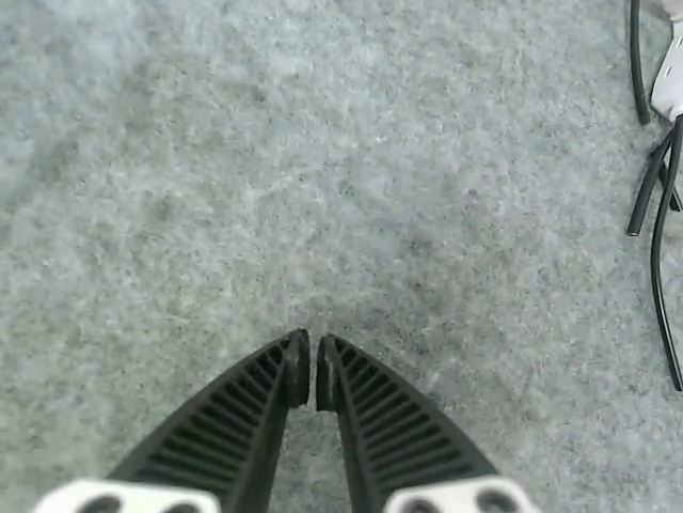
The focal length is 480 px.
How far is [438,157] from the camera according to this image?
18.7cm

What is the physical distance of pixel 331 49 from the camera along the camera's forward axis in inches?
7.11

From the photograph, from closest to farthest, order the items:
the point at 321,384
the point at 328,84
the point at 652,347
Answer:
the point at 321,384
the point at 328,84
the point at 652,347

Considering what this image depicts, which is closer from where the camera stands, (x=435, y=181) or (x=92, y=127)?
(x=92, y=127)

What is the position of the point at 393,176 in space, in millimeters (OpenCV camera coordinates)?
(15, -30, 177)

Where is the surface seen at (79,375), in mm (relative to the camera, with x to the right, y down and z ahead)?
(-72, 31, 129)

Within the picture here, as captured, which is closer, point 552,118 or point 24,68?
point 24,68

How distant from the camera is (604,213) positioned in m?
0.21

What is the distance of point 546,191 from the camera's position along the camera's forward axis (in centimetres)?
20.3

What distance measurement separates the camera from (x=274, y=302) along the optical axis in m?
0.15

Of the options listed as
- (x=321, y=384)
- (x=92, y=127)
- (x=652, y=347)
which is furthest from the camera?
(x=652, y=347)

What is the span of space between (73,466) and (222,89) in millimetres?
119

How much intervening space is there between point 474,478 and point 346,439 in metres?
0.03

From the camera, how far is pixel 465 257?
7.12 inches

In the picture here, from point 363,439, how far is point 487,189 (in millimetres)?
129

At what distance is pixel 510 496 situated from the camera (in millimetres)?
75

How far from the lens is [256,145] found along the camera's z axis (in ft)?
0.53

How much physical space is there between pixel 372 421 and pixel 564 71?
19.8 cm

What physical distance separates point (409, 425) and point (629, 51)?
0.793 ft

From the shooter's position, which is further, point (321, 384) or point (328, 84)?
point (328, 84)

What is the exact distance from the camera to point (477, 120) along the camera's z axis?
0.650 feet

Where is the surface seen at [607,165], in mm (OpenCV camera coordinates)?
(116, -42, 220)

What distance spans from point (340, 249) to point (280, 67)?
0.224ft
